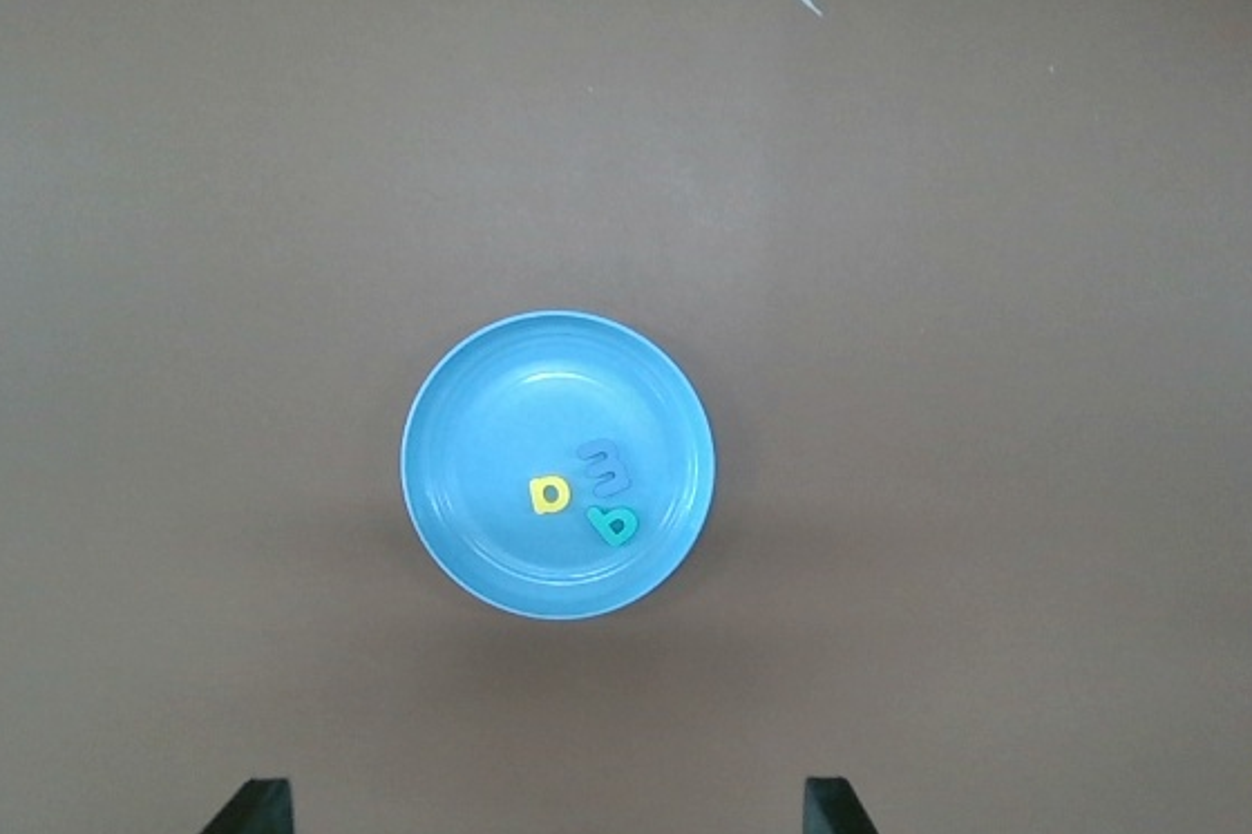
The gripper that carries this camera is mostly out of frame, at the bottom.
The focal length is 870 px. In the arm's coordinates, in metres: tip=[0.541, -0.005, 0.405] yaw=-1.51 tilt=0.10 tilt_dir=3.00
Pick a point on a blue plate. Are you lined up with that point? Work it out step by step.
Blue plate: at (557, 448)
Where the gripper would land: (602, 453)
Offset right in the image ≈ -0.029 m
Offset up in the image ≈ 0.004 m
Image right, in the arm's axes = (cos(yaw), sin(yaw)) = (cos(-1.51), sin(-1.51)) = (0.061, -0.998)
Image up, in the arm's axes = (-sin(yaw), cos(yaw)) = (0.998, 0.061)
Move = offset right × image right + offset up × image up = -0.029 × (0.061, -0.998) + 0.004 × (0.998, 0.061) = (0.002, 0.029) m
New position = tip + move = (0.541, -0.005) + (0.002, 0.029) = (0.543, 0.024) m
Length of the move = √(0.002² + 0.029²) = 0.029 m
Lined up (within 0.02 m)? 0.029 ≥ 0.02, so no
